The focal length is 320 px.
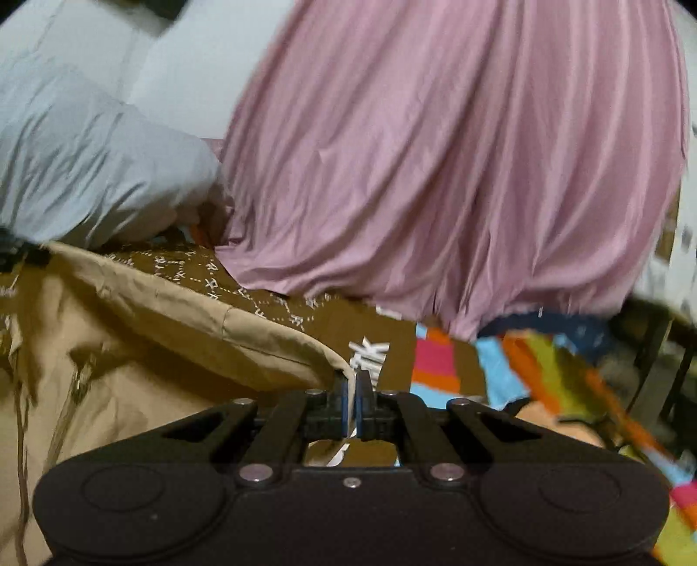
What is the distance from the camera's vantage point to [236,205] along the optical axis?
3.560 ft

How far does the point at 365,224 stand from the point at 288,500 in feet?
2.718

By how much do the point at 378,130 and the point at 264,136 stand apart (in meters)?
0.389

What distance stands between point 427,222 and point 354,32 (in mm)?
732

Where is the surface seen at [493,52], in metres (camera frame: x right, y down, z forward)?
(0.472, -0.831, 0.778)

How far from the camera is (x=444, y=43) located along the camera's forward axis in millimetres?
771

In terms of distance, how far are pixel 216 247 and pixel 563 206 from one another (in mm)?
1180

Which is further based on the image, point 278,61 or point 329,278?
point 278,61

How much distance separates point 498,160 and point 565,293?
512 millimetres

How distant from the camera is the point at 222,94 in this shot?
1.064 meters

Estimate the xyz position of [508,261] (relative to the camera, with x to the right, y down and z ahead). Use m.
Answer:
(0.502, -0.128, 0.962)

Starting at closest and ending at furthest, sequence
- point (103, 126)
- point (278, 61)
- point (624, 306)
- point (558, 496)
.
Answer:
point (558, 496) → point (103, 126) → point (624, 306) → point (278, 61)

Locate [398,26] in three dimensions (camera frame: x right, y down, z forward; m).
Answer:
(0.147, -0.867, 0.753)

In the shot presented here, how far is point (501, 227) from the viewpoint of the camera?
94.5cm

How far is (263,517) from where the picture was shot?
0.141 ft

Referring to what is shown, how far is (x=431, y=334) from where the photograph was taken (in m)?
0.725

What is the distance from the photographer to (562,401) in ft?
1.619

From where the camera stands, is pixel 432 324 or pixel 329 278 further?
pixel 432 324

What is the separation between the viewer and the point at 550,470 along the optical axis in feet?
0.163

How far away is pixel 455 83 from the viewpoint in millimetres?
800

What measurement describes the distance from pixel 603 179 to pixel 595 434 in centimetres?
92.3

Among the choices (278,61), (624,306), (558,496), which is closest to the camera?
(558,496)
